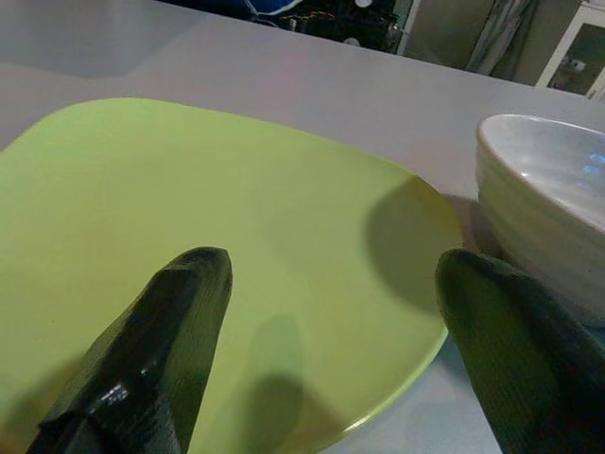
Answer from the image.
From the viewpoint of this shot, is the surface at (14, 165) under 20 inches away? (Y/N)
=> Y.
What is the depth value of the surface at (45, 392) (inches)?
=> 4.2
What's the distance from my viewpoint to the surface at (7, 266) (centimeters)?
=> 13.8
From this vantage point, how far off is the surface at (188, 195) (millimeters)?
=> 205
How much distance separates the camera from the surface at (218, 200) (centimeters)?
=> 20.6
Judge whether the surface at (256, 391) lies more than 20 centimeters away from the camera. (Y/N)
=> N.
